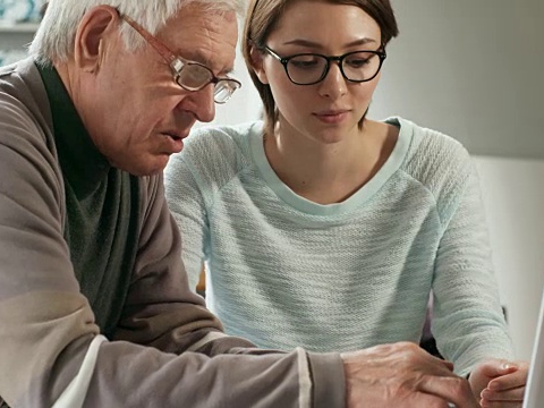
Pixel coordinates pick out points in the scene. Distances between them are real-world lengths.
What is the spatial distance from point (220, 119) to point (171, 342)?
72.3 inches

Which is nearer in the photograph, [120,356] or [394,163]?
[120,356]

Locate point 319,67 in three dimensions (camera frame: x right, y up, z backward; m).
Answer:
(0.07, 0.22, -1.85)

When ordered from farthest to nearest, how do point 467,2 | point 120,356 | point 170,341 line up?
point 467,2
point 170,341
point 120,356

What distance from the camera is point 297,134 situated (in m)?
1.98

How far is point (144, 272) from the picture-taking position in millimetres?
1630

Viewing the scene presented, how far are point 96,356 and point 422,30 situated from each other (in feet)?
6.12

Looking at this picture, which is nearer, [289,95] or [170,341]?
[170,341]

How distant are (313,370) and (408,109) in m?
1.80

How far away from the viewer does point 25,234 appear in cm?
123

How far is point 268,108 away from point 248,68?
8cm

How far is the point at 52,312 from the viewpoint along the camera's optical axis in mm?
1220

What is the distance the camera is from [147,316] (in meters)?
1.60

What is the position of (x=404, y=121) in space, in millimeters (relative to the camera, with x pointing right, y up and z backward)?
(233, 145, -2064)

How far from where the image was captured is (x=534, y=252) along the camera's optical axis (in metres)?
2.86

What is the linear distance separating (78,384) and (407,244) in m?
0.87

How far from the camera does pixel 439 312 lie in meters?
1.90

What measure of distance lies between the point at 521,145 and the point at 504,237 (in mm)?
230

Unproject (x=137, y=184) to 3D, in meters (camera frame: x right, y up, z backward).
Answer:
(-0.18, 0.03, -1.59)

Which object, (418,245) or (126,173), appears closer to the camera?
(126,173)

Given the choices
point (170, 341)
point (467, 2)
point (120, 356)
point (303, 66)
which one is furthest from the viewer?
point (467, 2)

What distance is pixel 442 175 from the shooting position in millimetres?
1973

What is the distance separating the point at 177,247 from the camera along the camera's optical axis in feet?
5.52
